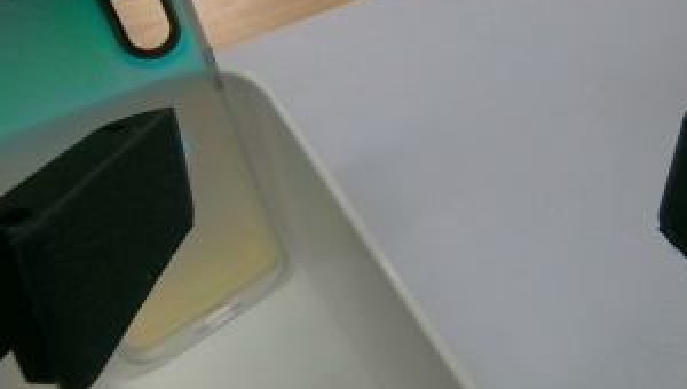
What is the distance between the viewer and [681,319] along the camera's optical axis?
8.95 inches

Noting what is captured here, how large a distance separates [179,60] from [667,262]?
24.6 cm

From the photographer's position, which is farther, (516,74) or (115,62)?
(516,74)

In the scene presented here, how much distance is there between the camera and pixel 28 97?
0.475ft

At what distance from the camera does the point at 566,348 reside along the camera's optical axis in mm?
219

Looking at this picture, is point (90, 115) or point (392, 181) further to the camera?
point (392, 181)

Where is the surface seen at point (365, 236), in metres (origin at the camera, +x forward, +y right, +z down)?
(0.140, 0.006, 0.012)

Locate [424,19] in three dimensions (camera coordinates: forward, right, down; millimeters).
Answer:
(320, 54, -116)

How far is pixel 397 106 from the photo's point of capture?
284mm

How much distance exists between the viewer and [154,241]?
0.277ft

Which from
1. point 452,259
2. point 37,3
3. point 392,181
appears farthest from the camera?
point 392,181

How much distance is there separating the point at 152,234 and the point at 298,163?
8.3cm

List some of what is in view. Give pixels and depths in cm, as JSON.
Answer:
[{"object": "white bin", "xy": [367, 353], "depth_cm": 20.9}, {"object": "phone case", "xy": [46, 69], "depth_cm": 14.3}]

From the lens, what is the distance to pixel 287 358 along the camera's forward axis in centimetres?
21.3

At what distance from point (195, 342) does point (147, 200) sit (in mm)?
149

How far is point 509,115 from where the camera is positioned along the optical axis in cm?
28.4

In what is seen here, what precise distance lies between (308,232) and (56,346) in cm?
13.5

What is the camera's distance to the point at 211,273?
21.6 cm
